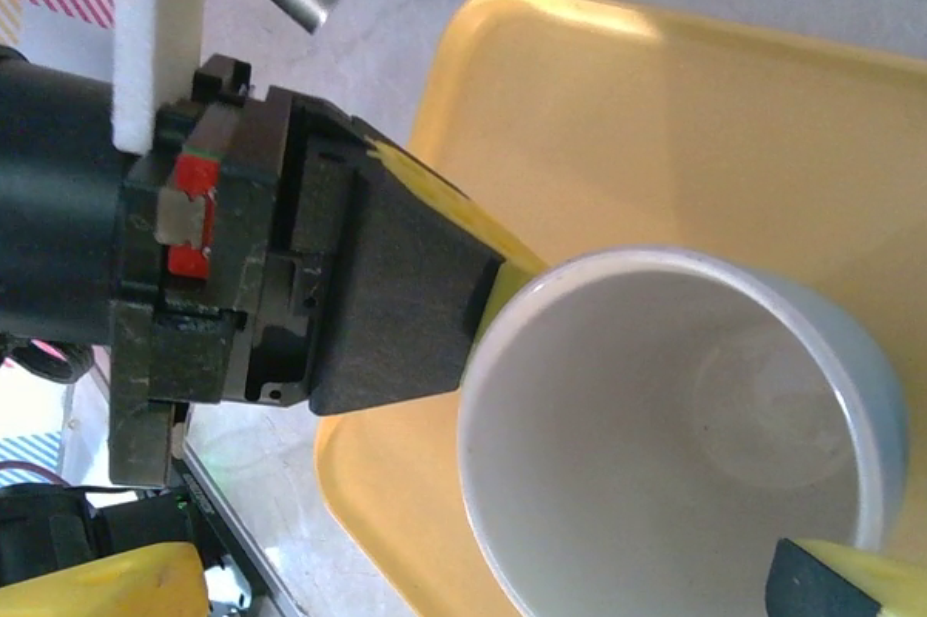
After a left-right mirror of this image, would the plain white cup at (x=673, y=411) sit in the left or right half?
Left
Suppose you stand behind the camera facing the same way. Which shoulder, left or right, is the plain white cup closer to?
Right
